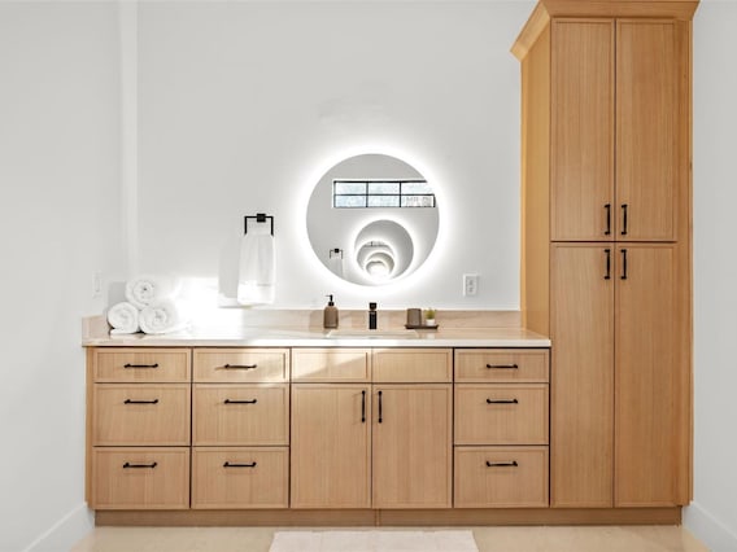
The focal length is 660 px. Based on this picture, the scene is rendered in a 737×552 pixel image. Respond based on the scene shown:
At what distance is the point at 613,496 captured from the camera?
300cm

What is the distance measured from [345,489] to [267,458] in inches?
15.0

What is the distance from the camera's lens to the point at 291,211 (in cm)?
361

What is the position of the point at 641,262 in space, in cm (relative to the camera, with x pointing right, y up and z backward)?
(128, 6, -303)

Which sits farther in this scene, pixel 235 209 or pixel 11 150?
pixel 235 209

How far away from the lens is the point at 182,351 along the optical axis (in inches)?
118

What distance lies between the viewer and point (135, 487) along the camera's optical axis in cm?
300

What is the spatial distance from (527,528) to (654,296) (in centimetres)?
124

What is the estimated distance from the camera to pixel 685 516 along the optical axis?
303cm

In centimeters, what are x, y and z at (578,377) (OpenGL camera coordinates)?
(97, -47, -301)

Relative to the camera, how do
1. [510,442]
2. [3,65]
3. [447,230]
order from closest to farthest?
[3,65] → [510,442] → [447,230]

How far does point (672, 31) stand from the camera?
9.97 ft

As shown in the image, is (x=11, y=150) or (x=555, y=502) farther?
(x=555, y=502)

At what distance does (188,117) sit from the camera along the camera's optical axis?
11.8 ft

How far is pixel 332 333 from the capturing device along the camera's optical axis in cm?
328

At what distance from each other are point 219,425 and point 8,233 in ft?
3.93

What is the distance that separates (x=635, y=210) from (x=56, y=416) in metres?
2.70

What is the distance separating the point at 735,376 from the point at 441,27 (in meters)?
2.29

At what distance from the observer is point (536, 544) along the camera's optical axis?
286 cm

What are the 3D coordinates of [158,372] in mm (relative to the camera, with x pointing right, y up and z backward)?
(-952, -439, -2998)

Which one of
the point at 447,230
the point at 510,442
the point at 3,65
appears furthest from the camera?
the point at 447,230

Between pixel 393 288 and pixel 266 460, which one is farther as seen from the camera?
pixel 393 288

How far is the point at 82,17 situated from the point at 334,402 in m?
2.08
